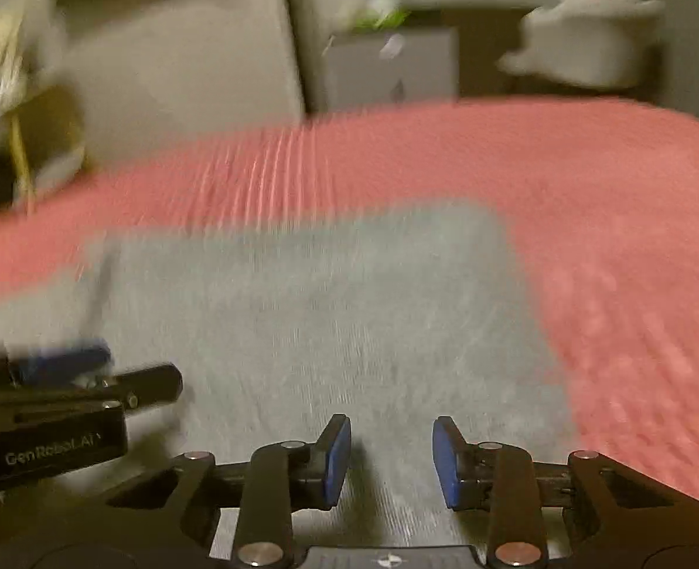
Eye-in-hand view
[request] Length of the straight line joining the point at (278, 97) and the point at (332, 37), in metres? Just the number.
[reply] 0.48
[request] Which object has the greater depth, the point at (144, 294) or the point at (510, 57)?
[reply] point at (510, 57)
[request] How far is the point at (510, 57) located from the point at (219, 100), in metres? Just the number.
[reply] 1.12
